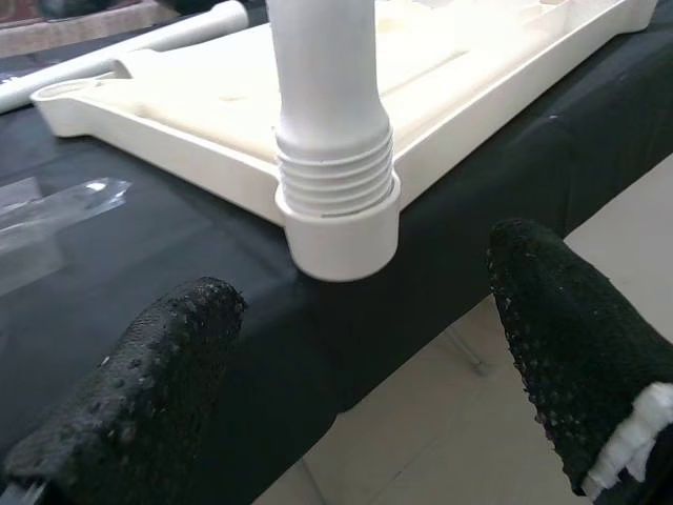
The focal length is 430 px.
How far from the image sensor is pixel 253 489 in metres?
0.215

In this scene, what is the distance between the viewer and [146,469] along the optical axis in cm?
6.0

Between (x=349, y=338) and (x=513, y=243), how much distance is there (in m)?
0.150

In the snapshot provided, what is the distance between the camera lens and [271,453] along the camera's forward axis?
0.217m

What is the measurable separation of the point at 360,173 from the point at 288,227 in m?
0.048

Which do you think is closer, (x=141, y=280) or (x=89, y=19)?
(x=141, y=280)

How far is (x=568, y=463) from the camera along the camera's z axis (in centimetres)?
6.7

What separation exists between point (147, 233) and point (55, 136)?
0.803ft

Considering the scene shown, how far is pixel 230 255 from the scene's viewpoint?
0.743ft

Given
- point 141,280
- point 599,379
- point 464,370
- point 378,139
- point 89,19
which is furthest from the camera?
point 89,19

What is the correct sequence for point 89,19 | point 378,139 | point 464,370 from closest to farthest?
point 378,139, point 464,370, point 89,19

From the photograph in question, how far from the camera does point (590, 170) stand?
327mm

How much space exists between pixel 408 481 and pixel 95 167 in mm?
738

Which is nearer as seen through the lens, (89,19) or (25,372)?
(25,372)

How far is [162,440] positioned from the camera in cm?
6.3

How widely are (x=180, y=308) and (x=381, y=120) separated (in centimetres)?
11.2

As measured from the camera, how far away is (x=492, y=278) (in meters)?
0.097

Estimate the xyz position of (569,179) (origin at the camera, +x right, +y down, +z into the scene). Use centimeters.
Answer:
(17.2, -5.2, 31.2)

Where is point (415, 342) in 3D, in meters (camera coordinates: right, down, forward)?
(0.048, 0.057, 0.259)

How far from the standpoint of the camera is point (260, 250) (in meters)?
0.226

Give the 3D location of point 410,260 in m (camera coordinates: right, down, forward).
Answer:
(0.040, 0.006, 0.235)

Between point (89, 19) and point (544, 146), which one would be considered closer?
point (544, 146)

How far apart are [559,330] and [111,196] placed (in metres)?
0.298
